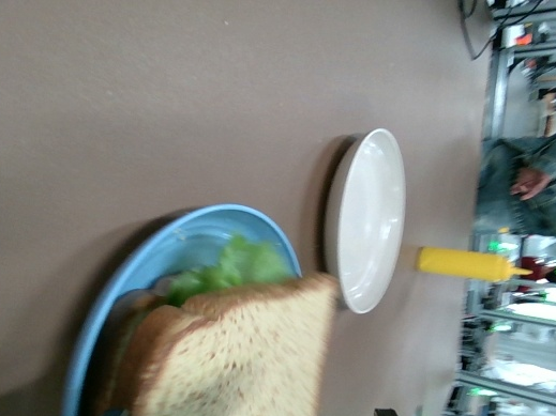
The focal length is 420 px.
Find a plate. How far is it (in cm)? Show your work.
Pixel: (366, 202)
Opposite edges: (356, 312), (371, 130)
Span in the image = sqrt((371 - 356)^2 + (312 - 130)^2) = 183 px
Real span: about 19.6 cm
Depth = focal length * real span / span in the image = 420 * 19.6 / 183 = 45.0 cm
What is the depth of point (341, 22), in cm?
38.7
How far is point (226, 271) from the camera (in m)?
0.238
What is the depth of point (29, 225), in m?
0.171
